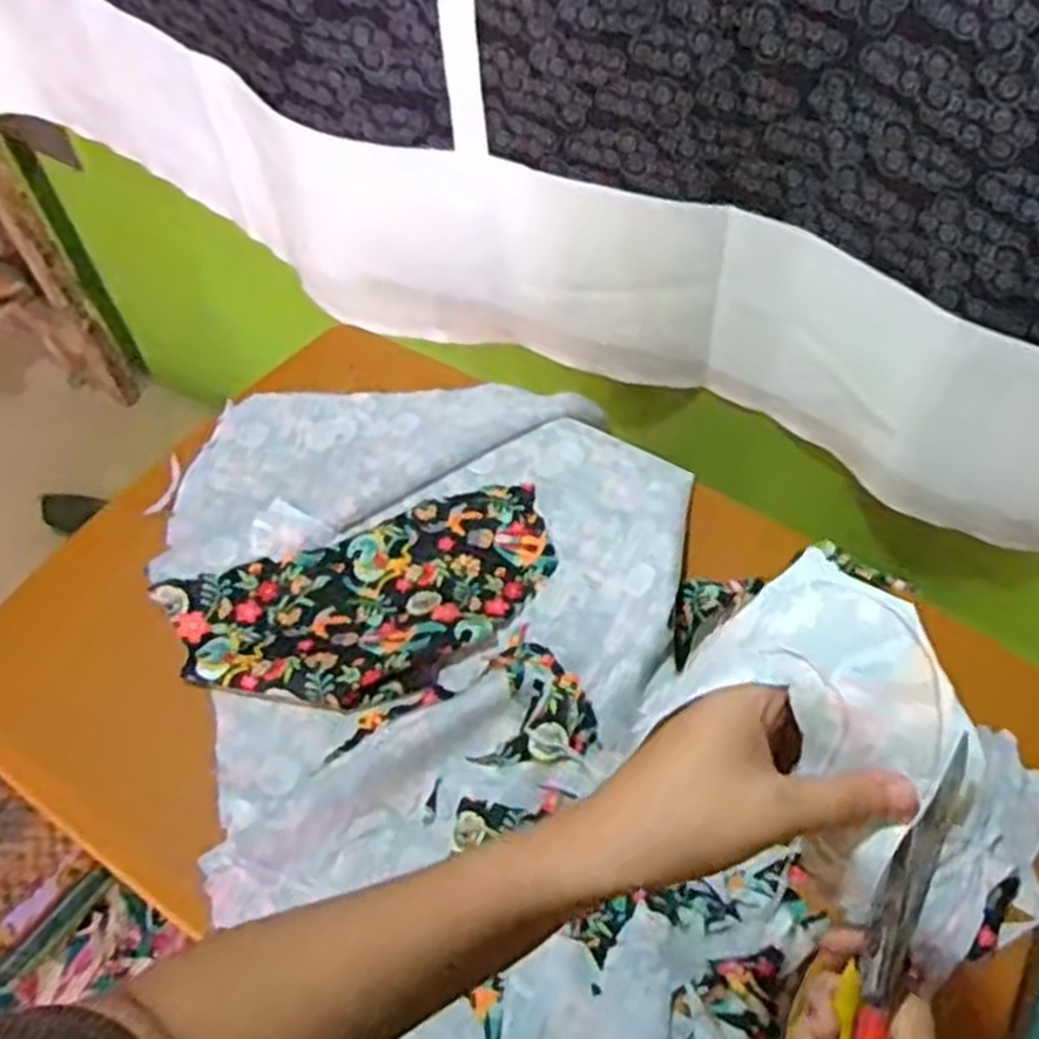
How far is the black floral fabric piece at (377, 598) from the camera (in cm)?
71.7
